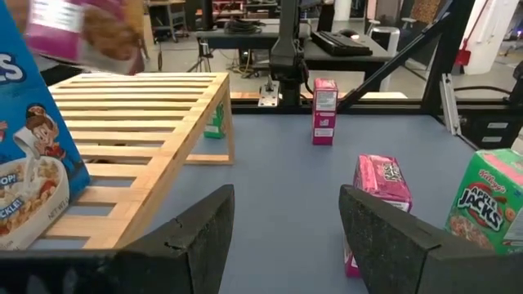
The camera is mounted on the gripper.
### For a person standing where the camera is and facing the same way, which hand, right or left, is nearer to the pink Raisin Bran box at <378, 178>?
right

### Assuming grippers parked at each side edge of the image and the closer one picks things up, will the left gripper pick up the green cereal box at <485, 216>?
no

